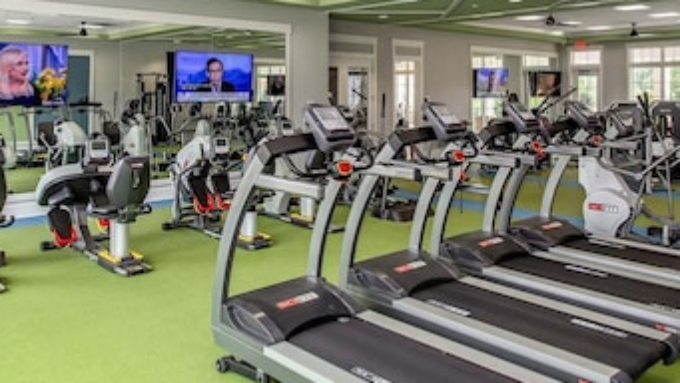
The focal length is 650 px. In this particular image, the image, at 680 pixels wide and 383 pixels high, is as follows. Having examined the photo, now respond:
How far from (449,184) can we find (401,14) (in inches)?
308

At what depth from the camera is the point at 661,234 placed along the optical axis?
6.20 m

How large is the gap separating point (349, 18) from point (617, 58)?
843cm

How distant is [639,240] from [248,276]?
331 cm

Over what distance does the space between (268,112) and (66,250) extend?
4.73 metres

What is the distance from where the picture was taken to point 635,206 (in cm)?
568

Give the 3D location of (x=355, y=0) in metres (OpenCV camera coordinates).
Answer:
(0.25, -2.89, 9.75)

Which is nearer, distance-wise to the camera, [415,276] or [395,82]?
[415,276]

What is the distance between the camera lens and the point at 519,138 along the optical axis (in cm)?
557

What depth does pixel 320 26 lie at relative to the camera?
10.5m

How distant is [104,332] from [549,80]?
14793 millimetres

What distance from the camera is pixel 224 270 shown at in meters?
3.48

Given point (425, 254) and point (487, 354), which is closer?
point (487, 354)

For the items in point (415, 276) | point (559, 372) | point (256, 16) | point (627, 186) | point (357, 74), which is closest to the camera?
point (559, 372)

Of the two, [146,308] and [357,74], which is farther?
[357,74]

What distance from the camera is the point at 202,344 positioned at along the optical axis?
3.82 m

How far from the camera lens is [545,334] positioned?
346cm

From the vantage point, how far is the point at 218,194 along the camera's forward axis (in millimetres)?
7137

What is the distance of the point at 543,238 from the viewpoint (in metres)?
5.27

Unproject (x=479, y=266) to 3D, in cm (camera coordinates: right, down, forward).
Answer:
(100, 53, 467)

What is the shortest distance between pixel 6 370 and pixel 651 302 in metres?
3.66

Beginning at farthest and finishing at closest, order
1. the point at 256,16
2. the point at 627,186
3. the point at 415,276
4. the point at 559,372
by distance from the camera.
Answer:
1. the point at 256,16
2. the point at 627,186
3. the point at 415,276
4. the point at 559,372

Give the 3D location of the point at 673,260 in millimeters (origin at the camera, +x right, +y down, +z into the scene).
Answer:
(2493, 510, 4867)
